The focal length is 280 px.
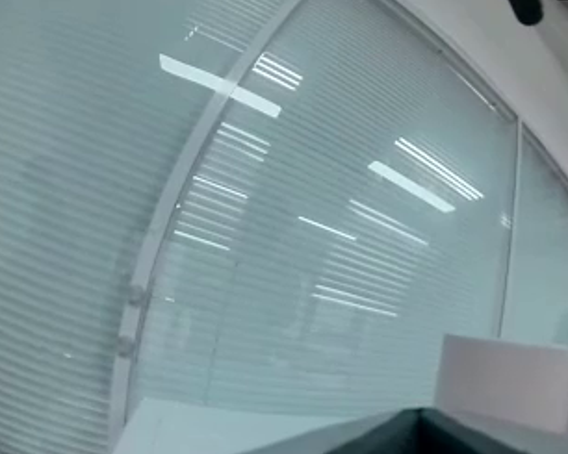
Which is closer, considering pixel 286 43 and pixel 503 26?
pixel 286 43

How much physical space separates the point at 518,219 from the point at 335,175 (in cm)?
97.8

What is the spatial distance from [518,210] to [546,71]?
4.843 ft

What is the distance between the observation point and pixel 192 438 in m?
0.470

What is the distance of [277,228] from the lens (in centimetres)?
72.8

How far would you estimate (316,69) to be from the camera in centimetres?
85.8

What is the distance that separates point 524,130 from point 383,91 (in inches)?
39.96

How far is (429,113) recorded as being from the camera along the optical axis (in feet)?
3.176

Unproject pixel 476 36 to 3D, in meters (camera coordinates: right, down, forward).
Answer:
(0.914, -1.115, 1.172)

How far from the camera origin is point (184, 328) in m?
0.629

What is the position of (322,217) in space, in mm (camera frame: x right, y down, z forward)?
(99, -26, 766)

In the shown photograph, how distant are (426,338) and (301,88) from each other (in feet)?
2.864

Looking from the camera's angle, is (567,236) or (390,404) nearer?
(390,404)

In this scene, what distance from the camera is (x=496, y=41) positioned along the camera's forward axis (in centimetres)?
123.2

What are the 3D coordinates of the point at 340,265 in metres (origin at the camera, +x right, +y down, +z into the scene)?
(0.148, 0.104, 0.751)

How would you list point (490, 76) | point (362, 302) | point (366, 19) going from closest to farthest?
point (362, 302) < point (366, 19) < point (490, 76)

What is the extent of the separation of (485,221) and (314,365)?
890 millimetres

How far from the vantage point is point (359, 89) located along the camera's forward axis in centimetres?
89.0

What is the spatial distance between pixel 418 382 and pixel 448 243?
50.5 centimetres

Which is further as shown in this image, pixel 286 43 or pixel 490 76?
pixel 490 76

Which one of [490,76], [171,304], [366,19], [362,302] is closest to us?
[171,304]

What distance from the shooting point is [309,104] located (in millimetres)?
824

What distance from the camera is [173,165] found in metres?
0.676
